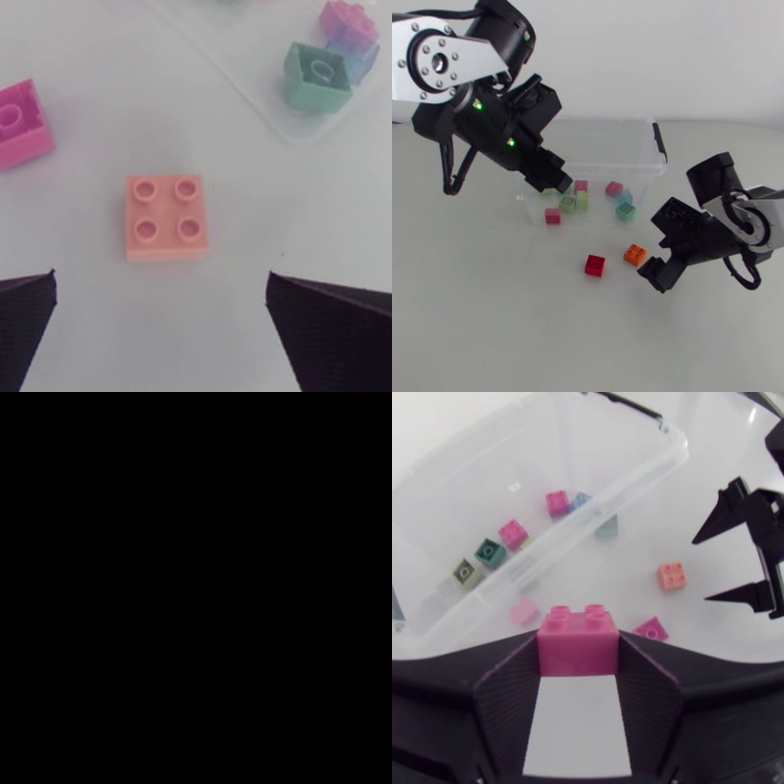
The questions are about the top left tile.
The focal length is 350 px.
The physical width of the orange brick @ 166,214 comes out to 3.0 cm.
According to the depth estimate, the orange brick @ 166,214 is 13.1 cm from the camera.
